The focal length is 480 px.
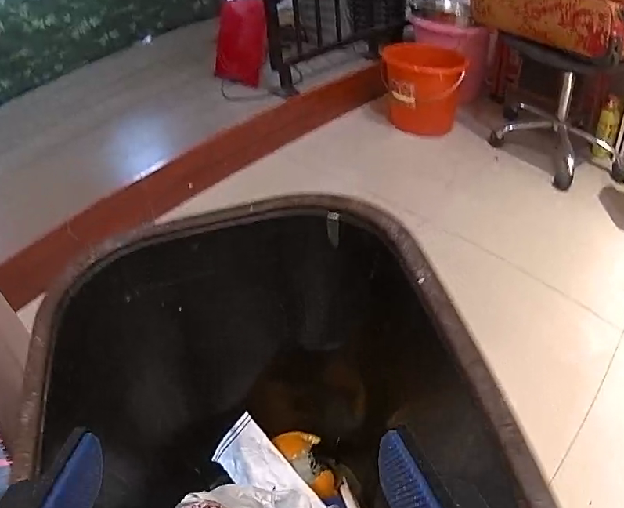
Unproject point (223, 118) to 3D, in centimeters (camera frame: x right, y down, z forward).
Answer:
(-25.8, -41.5, 141.5)

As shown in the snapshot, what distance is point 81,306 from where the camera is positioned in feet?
0.81

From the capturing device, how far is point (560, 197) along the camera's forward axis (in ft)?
4.23

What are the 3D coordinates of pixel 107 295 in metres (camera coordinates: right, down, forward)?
(-0.119, 0.022, 0.265)

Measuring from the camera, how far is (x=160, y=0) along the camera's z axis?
87.80 inches

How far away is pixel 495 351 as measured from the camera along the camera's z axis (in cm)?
89.3

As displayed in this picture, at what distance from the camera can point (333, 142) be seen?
1.53 m

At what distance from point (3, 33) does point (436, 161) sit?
1.93 metres

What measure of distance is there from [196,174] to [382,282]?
1142 mm

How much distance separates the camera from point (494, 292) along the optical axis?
1.01 metres

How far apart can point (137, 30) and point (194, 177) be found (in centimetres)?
142.9

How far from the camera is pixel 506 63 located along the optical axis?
1666 mm

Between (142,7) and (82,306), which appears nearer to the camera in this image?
(82,306)

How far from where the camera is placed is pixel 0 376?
0.22 meters

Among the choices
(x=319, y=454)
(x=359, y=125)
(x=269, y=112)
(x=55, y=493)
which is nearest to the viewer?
(x=55, y=493)

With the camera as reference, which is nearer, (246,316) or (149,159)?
(246,316)

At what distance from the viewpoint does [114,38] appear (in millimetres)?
2148

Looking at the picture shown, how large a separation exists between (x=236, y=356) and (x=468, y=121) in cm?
153.5

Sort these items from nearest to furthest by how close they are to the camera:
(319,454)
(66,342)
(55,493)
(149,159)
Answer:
(55,493) → (66,342) → (319,454) → (149,159)

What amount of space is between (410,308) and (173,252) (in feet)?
0.46

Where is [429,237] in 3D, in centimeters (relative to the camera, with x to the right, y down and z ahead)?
(28.5, -4.5, 115.3)

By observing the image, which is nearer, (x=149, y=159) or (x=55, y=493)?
(x=55, y=493)

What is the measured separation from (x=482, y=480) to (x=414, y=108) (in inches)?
57.54
